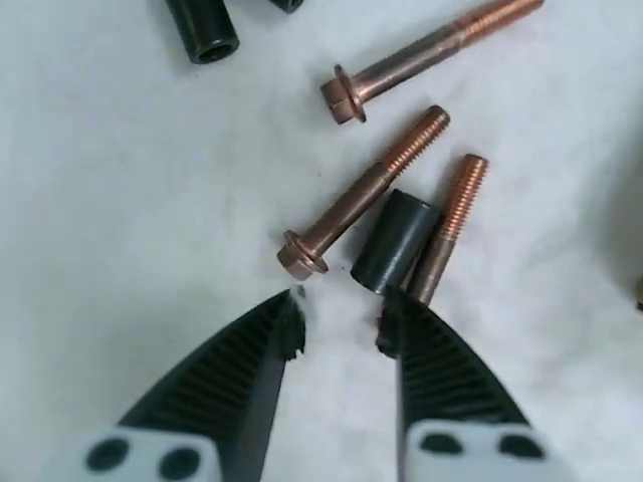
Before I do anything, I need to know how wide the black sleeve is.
2 centimeters.
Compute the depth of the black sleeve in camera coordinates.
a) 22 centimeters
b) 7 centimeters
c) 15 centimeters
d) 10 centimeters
c
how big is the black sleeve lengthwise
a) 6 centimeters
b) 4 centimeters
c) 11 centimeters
b
